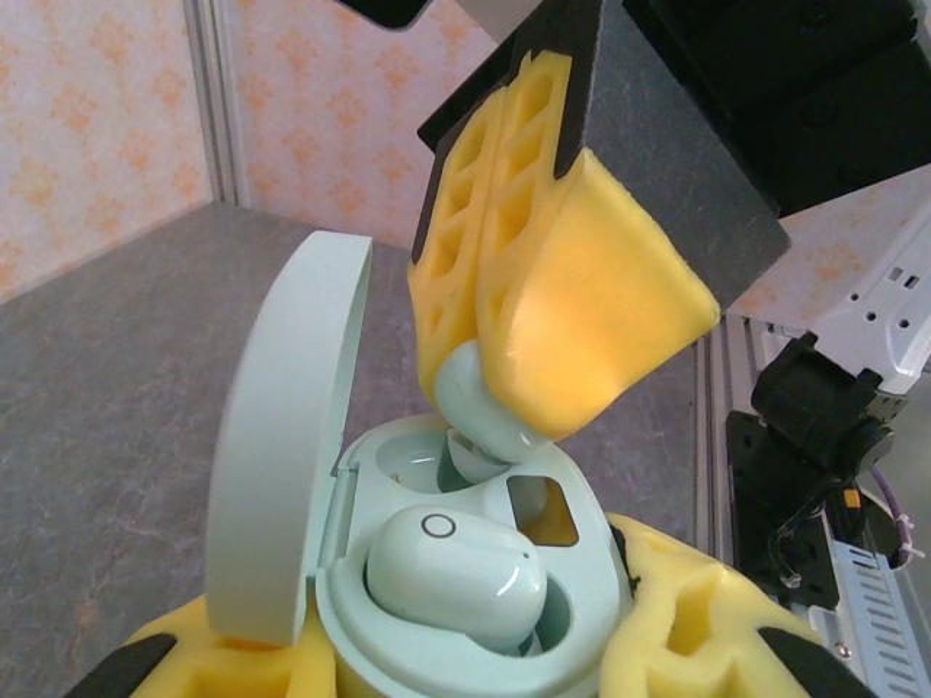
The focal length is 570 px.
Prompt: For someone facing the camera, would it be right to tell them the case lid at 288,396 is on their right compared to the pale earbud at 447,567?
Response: yes

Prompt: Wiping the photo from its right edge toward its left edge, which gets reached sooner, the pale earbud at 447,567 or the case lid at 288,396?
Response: the pale earbud

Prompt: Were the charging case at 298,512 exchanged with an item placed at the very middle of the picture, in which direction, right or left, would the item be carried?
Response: left

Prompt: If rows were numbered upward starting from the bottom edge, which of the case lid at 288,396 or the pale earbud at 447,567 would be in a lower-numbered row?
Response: the pale earbud

